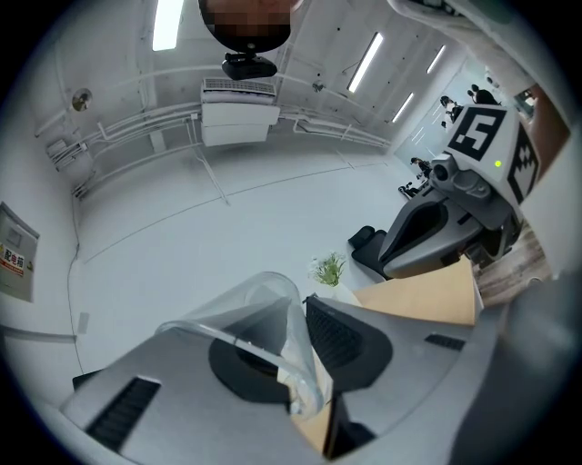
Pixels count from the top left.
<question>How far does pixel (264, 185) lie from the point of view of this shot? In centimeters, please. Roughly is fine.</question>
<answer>Somewhere near 149 cm.</answer>
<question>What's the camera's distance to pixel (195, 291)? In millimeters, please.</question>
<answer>Looks like 807 mm.</answer>
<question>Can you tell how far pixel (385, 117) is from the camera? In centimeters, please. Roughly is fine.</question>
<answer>I'd say 282 cm.</answer>
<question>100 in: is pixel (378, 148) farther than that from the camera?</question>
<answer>yes</answer>
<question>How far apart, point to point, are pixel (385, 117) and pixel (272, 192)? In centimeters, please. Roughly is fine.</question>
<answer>Just about 429 cm.</answer>
